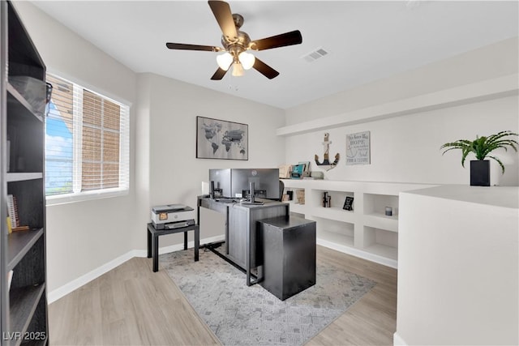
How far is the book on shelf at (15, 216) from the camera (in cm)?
127.7
